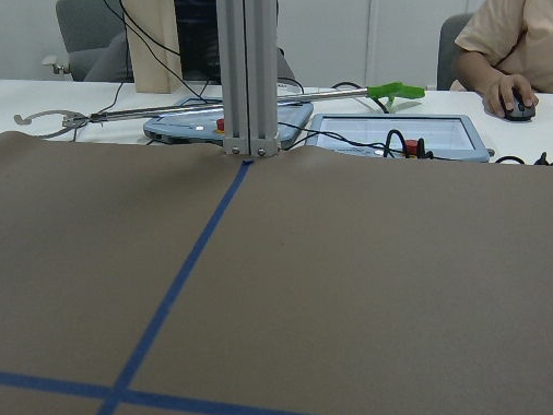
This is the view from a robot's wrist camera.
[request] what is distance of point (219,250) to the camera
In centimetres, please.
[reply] Estimated at 45.2cm.
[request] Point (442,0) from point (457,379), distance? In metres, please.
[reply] They're about 2.304m apart.
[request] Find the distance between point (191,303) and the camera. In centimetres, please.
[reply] It's roughly 38.8cm from the lens.
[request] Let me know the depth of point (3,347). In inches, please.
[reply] 13.7in, roughly.
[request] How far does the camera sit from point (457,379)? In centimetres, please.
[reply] Estimated at 31.5cm.
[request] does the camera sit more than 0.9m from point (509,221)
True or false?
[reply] False
